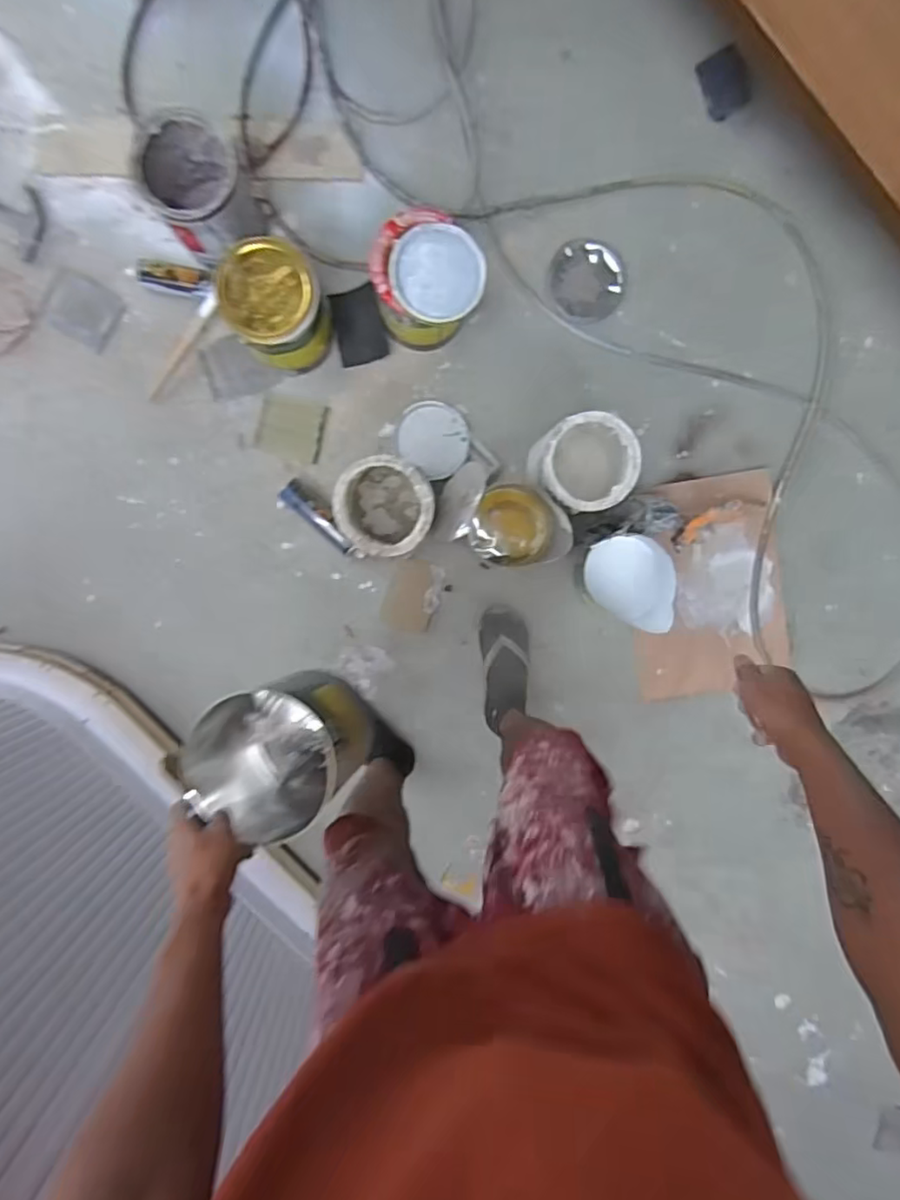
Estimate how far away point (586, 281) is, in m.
1.192
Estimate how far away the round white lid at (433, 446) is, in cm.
120.1
